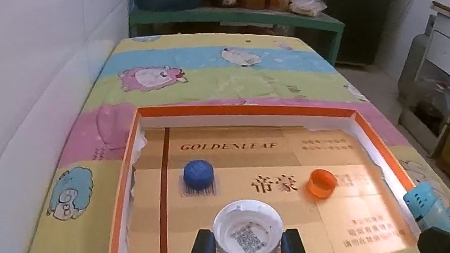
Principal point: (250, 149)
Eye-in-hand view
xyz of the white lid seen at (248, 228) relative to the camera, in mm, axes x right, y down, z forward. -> 0, 30, 130
